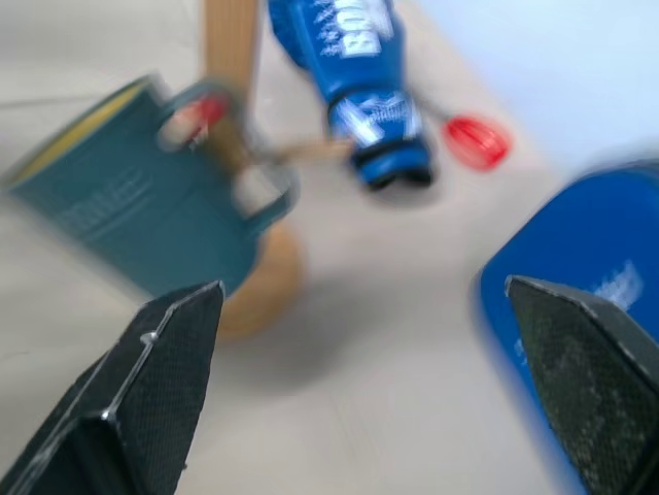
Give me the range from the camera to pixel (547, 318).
8 centimeters
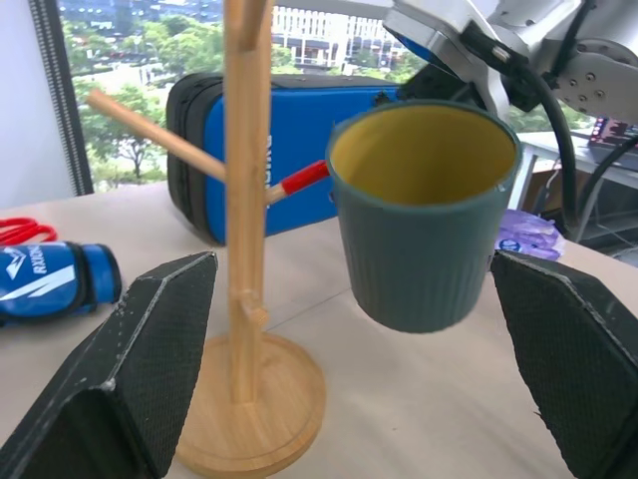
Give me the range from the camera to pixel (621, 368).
6 centimeters
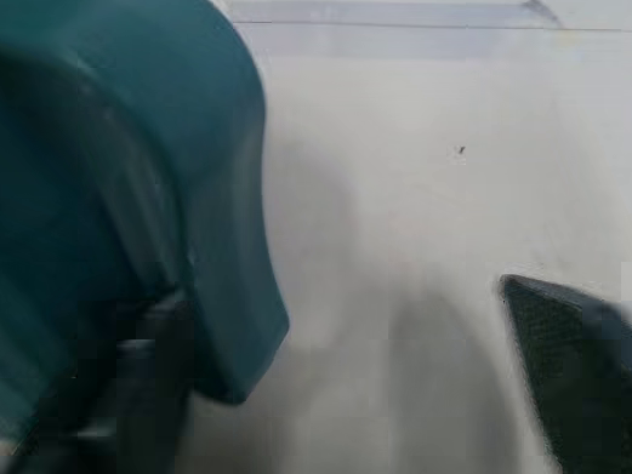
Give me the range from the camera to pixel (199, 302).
7 centimeters
